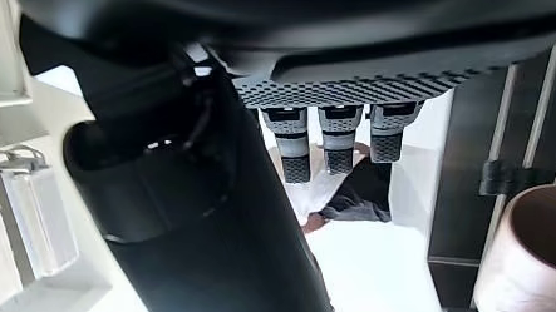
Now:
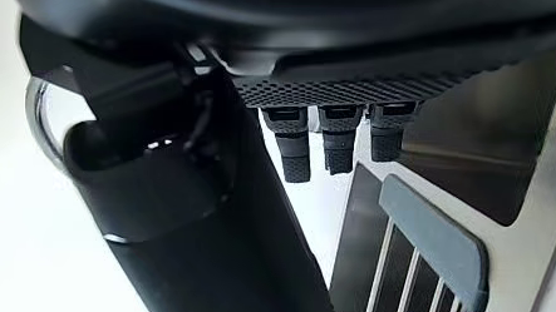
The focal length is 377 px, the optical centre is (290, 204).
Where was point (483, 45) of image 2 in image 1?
on the gripper
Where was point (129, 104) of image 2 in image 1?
on the gripper
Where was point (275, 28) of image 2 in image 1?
on the gripper
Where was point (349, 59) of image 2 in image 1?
on the gripper
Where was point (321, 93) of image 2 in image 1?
on the gripper
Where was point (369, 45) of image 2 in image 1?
on the gripper
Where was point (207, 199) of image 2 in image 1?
on the gripper
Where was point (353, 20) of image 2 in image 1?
on the gripper
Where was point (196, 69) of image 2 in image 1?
on the gripper
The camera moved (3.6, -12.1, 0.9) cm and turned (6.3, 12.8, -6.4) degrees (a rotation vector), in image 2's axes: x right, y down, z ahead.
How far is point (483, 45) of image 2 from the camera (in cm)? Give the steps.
Same point in image 1: it moves with the camera, so can't triangulate
Depth ~ 5.5 cm
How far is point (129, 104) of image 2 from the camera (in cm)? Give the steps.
Same point in image 1: it moves with the camera, so can't triangulate
Depth ~ 5.4 cm
